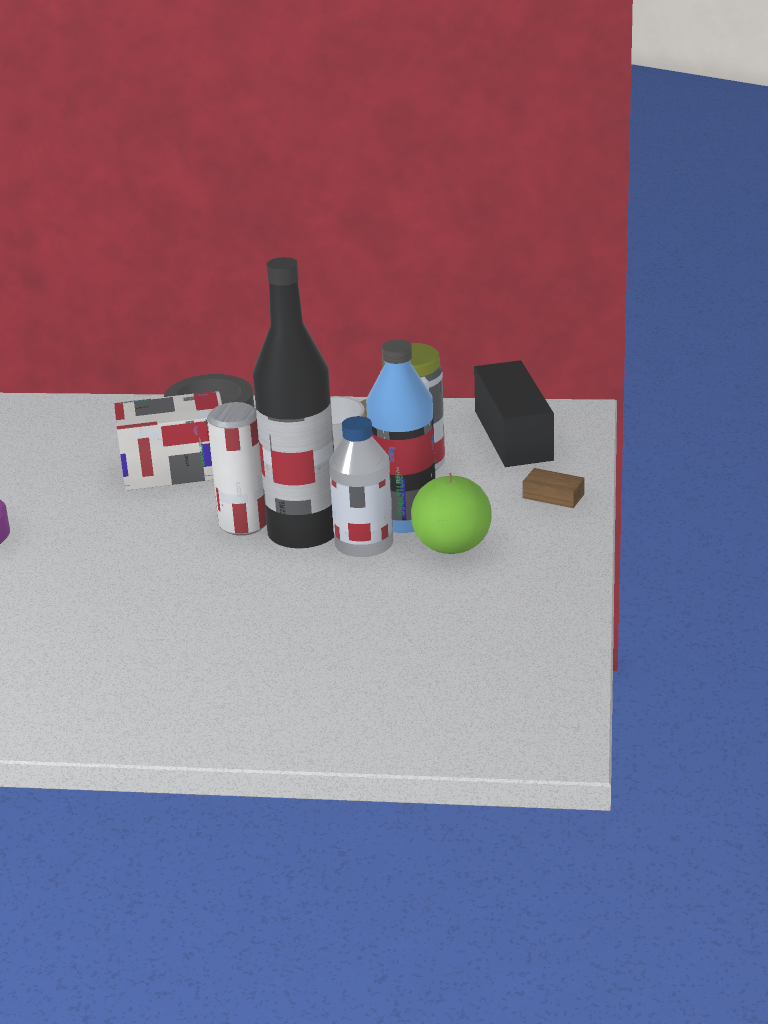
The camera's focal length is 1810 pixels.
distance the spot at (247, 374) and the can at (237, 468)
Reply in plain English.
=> About 0.7 m.
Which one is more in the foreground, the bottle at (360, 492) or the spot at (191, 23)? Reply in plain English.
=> The bottle at (360, 492).
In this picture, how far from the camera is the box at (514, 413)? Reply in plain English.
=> Roughly 2.0 m.
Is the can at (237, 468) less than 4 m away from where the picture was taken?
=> Yes.
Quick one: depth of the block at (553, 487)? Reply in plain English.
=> 1.9 m, roughly.
